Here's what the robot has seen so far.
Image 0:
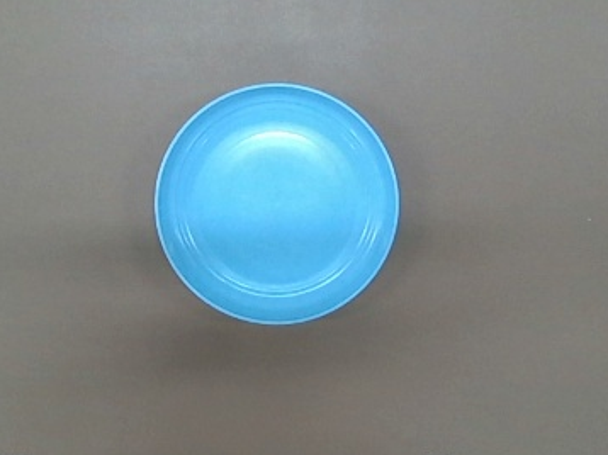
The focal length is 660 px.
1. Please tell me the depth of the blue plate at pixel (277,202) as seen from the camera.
55.2 centimeters
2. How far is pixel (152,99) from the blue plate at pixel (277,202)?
13.4 centimeters
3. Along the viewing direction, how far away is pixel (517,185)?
56.6 centimeters
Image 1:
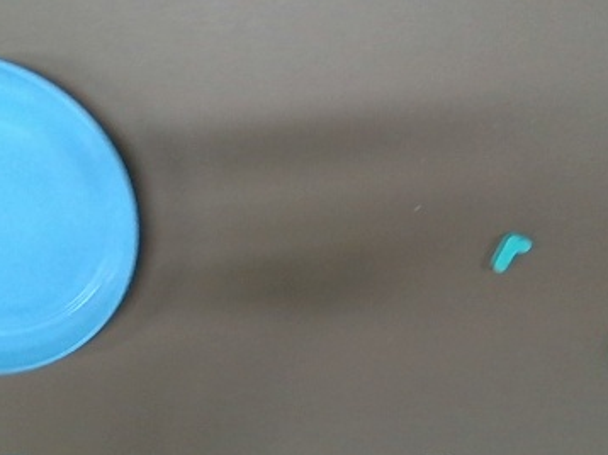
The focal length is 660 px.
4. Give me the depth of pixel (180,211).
40.8 centimeters
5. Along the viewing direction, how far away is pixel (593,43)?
39.3 centimeters
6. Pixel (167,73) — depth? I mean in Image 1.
38.3 centimeters
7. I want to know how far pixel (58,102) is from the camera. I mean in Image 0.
53.0 centimeters
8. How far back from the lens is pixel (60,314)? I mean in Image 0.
56.3 centimeters
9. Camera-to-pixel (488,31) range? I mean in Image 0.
54.1 centimeters
